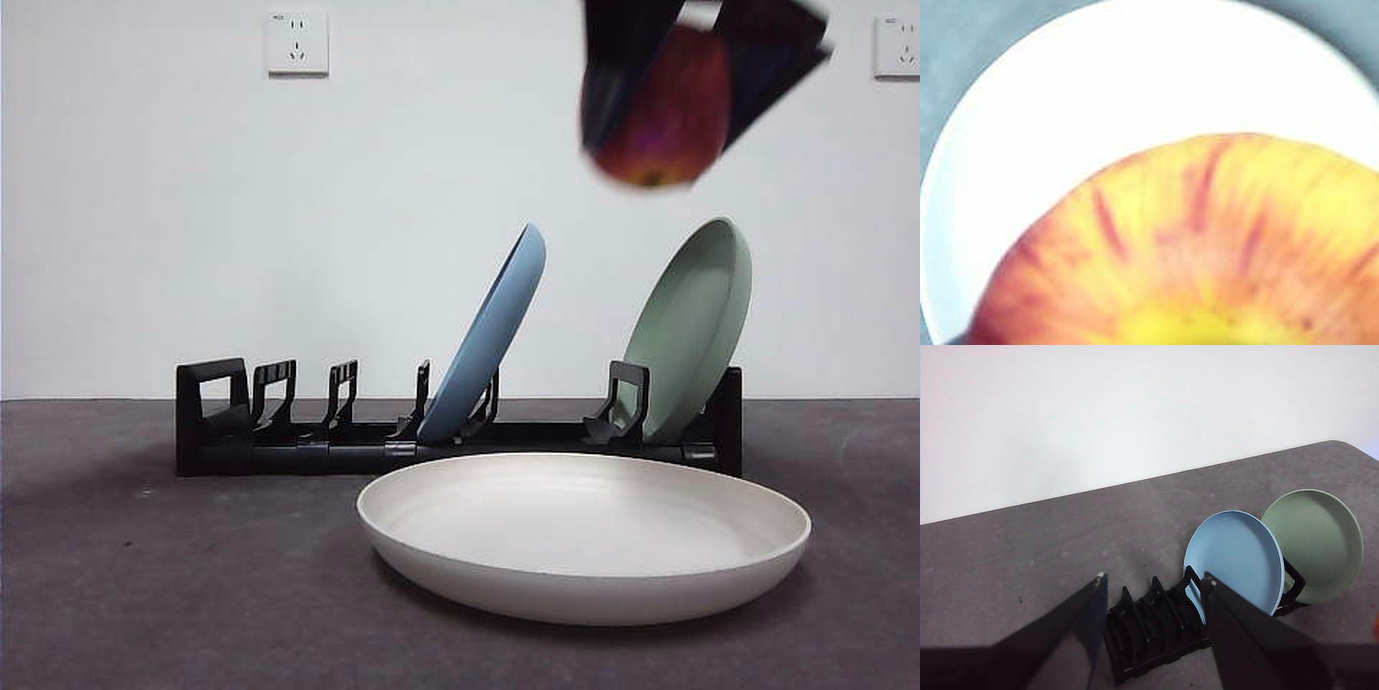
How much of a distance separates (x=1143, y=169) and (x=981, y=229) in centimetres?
23.7

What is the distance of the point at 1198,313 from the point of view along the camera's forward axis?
87mm

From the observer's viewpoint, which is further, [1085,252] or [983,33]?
[983,33]

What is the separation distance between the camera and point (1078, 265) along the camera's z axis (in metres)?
0.09

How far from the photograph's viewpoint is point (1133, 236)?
8.9cm

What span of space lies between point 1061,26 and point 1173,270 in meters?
0.23

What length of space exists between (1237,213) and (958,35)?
0.903 feet

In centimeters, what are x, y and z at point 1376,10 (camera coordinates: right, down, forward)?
(9.8, -7.0, 30.9)

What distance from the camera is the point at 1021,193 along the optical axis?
32.1 centimetres

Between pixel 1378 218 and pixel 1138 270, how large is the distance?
0.099 ft

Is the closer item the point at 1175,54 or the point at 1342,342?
the point at 1342,342

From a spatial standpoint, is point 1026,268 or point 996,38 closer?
point 1026,268

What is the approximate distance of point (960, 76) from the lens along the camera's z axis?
33.8 centimetres

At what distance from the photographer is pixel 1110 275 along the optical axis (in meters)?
0.09

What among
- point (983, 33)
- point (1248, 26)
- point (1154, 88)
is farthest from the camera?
point (983, 33)

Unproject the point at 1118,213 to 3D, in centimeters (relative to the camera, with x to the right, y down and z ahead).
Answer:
(-0.4, 0.5, 9.1)

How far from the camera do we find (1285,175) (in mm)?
91

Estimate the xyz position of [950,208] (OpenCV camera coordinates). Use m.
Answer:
(-0.082, 0.015, 0.316)

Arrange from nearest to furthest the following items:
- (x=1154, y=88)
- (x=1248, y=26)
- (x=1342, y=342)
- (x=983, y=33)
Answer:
(x=1342, y=342)
(x=1248, y=26)
(x=1154, y=88)
(x=983, y=33)

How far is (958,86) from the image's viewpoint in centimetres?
33.7

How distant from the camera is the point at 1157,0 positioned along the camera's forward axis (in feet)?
0.98

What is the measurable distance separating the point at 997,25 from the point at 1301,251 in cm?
27.3
